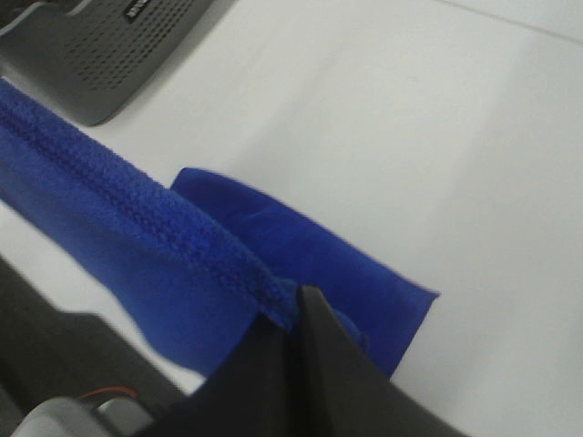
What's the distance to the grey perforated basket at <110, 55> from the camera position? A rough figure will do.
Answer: 23 inches
